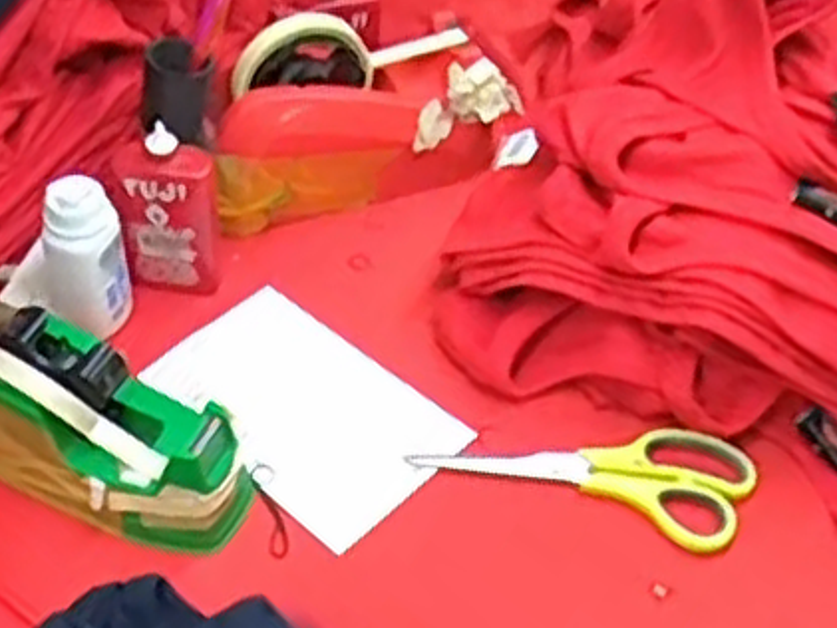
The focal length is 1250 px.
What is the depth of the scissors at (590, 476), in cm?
69.2
